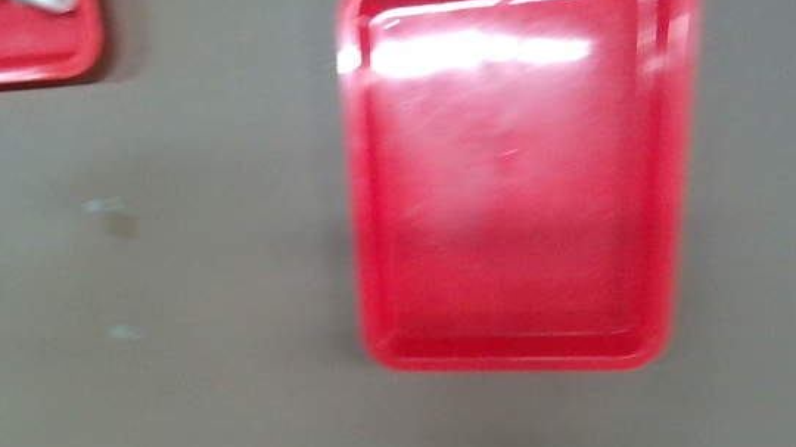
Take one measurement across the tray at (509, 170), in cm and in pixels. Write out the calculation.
Actual size ≈ 26.6 cm
Edges: (348, 160), (686, 160)
Apparent size = 686 − 348 = 338 px
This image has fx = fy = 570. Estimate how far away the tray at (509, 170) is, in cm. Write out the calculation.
Distance from the camera = focal length × actual size ÷ apparent size = 570 × 26.6 ÷ 338 = 44.9 cm
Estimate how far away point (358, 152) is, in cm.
46.8
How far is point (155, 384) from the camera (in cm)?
60.1
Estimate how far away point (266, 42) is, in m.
0.48
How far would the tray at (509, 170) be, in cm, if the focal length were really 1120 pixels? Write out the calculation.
Distance from the camera = focal length × actual size ÷ apparent size = 1120 × 26.6 ÷ 338 = 88.1 cm
